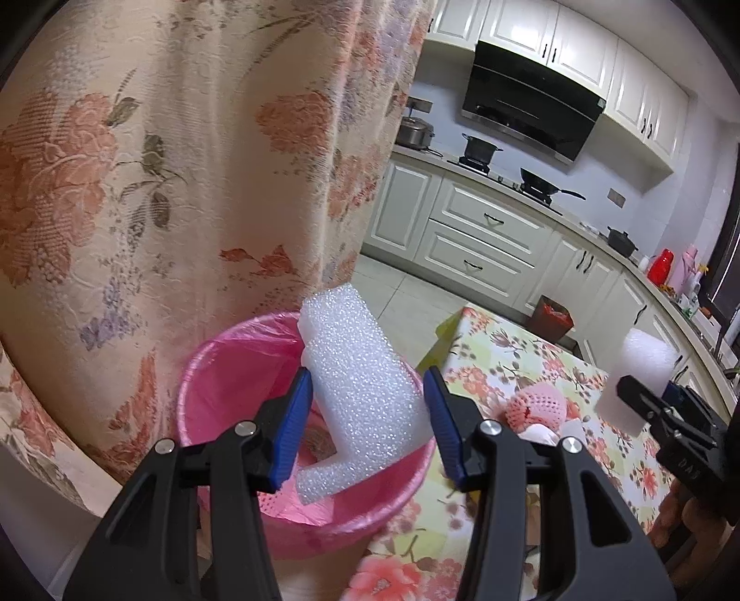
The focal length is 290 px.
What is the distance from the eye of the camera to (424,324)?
1522 mm

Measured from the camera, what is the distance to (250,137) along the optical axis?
0.206 m

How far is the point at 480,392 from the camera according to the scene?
390 mm

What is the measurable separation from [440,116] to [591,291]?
1628 millimetres

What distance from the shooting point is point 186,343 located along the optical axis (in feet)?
0.817

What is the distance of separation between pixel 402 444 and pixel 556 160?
229.5 cm

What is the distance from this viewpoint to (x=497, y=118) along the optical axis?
5.027 ft

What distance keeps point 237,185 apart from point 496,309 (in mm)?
1844

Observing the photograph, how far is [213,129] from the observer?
0.170 metres

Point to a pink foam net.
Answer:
[537,406]

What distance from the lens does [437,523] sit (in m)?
0.224

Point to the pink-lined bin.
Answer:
(222,370)

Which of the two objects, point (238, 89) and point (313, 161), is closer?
point (238, 89)

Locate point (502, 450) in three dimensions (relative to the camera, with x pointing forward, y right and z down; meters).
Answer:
(0.064, 0.037, 0.040)

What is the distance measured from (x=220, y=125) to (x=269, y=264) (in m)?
0.164

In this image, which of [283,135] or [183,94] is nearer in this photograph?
[183,94]

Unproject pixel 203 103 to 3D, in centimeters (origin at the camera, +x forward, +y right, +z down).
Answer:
(14.5, -12.2, -14.9)

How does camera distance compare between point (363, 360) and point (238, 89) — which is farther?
point (238, 89)

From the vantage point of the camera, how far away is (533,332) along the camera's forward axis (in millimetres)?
1554

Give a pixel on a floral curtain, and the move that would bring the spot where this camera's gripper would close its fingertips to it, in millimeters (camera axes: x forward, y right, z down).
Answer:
[161,162], offset (12, -145, -134)
